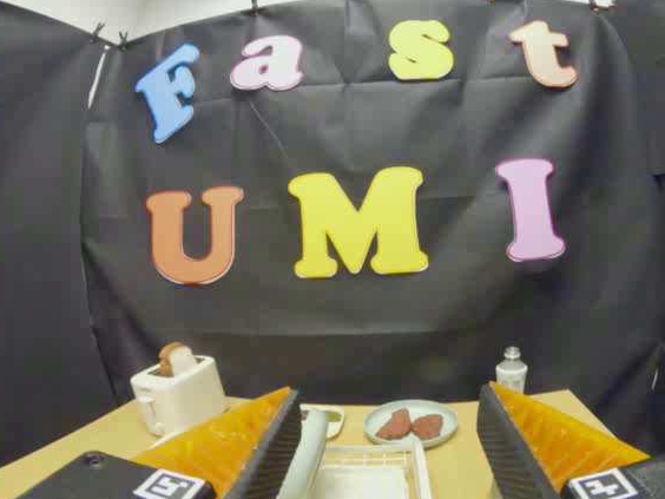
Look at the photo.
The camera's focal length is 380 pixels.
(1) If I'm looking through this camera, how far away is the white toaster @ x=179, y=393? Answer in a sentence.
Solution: The camera is 64.7 cm from the white toaster @ x=179, y=393.
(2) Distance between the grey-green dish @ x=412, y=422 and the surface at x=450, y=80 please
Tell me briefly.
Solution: Straight line: 95.3 cm.
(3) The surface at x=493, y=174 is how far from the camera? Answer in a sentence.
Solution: I'd estimate 87.3 cm.
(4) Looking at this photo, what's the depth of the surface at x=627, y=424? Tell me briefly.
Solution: Close to 73.4 cm.
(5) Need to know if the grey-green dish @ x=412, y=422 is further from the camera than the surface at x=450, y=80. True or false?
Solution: False.
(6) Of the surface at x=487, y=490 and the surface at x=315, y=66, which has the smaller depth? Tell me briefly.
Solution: The surface at x=487, y=490.
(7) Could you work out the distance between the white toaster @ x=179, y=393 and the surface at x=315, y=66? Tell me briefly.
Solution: Best guess: 97.4 cm.
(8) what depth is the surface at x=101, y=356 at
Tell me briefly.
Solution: Looks like 96.8 cm.
